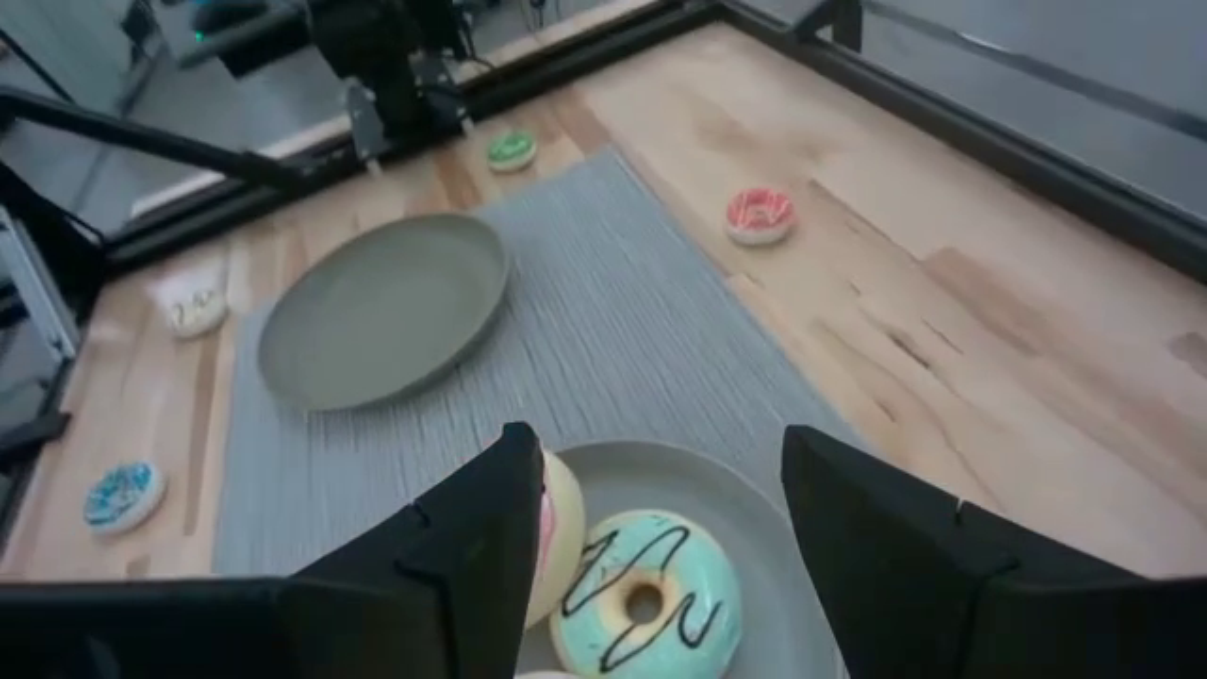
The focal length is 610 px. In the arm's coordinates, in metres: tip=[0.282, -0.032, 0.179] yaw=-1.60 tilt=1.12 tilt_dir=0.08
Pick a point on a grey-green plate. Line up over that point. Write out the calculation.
Grey-green plate: at (374, 323)
Where the gripper would land: below the image
Gap right in the image ≈ -0.232 m
Gap up in the image ≈ 0.263 m
Image right, in the arm's axes = (cos(yaw), sin(yaw)) = (cos(-1.60), sin(-1.60)) = (-0.029, -1.000)
Image up, in the arm's axes = (-sin(yaw), cos(yaw)) = (1.000, -0.029)
Move = gap right × image right + gap up × image up = -0.232 × (-0.029, -1.000) + 0.263 × (1.000, -0.029) = (0.270, 0.224) m
Target = tip + move = (0.282, -0.032) + (0.270, 0.224) = (0.552, 0.192) m
Distance to move = √(0.270² + 0.224²) = 0.351 m
Already lined up (within 0.02 m)? 0.351 ≥ 0.02, so no
